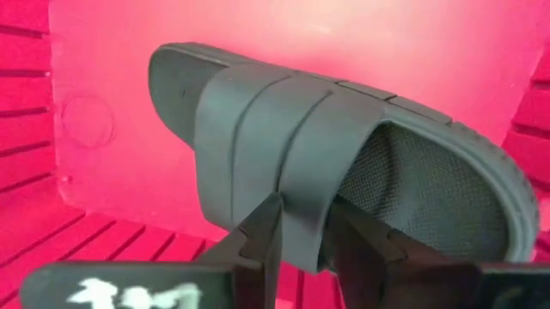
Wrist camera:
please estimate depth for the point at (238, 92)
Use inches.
I'd say 4.9 in.
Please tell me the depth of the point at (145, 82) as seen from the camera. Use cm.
I'd estimate 24.3 cm.
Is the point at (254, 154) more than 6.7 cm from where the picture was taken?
yep
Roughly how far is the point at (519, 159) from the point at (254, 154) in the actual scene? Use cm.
Best guess: 19.8 cm.
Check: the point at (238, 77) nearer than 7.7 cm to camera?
nope
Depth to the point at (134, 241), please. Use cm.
It's 25.3 cm away.
